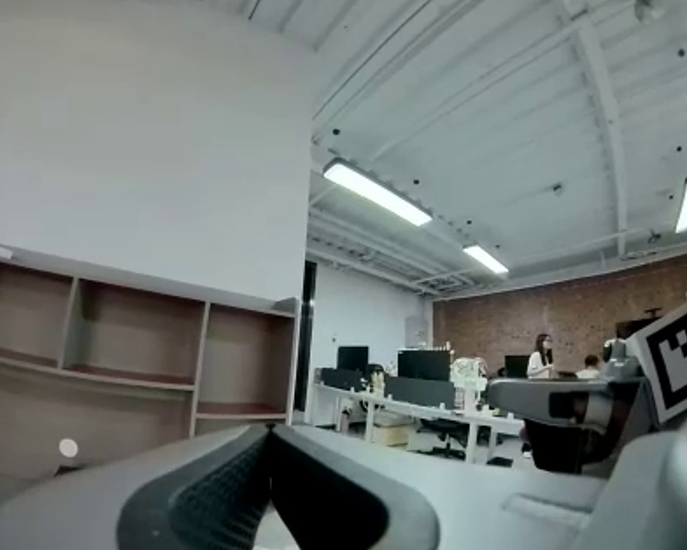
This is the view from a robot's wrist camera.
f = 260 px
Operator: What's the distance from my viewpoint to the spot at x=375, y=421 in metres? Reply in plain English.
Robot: Seen from the camera, the spot at x=375, y=421 lies at a depth of 2.90 meters.
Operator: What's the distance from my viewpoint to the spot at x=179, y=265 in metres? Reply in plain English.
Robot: Seen from the camera, the spot at x=179, y=265 lies at a depth of 0.63 meters.
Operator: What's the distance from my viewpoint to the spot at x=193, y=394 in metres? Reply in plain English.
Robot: Seen from the camera, the spot at x=193, y=394 lies at a depth of 0.48 meters.
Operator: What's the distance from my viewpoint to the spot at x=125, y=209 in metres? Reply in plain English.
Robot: Seen from the camera, the spot at x=125, y=209 lies at a depth of 0.56 meters.
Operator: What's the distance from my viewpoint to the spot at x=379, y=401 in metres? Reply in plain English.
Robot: Seen from the camera, the spot at x=379, y=401 lies at a depth of 2.77 meters.
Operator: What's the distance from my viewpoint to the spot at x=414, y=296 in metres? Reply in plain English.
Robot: Seen from the camera, the spot at x=414, y=296 lies at a depth of 5.78 meters.
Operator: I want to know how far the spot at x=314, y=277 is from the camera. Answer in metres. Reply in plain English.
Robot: The spot at x=314, y=277 is at a depth of 4.30 meters.
